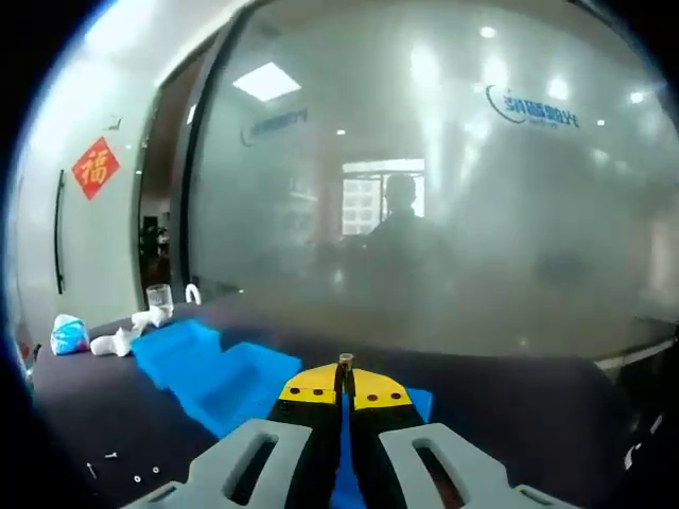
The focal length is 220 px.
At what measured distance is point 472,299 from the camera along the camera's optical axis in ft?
1.260

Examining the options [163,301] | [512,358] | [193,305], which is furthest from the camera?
[193,305]

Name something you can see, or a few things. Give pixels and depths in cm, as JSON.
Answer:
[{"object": "blue bins", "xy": [246, 382], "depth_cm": 29.6}]

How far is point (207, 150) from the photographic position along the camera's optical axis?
603 mm

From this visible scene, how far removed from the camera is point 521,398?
0.224 m

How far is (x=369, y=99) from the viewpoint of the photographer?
1.306 ft

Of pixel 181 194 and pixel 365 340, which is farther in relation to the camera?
pixel 181 194

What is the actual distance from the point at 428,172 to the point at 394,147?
84mm

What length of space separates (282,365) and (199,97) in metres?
0.985

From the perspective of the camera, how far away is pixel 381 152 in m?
0.410

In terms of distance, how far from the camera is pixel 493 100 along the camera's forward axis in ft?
0.998

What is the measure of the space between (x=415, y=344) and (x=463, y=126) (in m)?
0.455

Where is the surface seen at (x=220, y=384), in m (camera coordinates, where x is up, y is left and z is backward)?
(-0.182, 0.194, -0.257)

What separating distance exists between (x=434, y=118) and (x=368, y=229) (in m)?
0.271

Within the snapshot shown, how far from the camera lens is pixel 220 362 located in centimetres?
27.3

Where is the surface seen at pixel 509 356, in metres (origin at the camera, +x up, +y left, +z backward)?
(-0.196, -0.328, -0.350)

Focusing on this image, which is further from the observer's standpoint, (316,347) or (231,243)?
(231,243)

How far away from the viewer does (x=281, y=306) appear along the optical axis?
0.550 m
